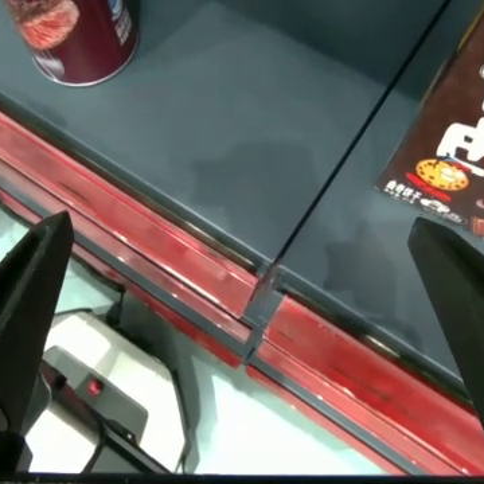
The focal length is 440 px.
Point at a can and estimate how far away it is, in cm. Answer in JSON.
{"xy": [78, 32], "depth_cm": 22.6}
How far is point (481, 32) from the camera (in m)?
0.14
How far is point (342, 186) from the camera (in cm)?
23.9
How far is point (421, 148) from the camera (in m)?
0.20
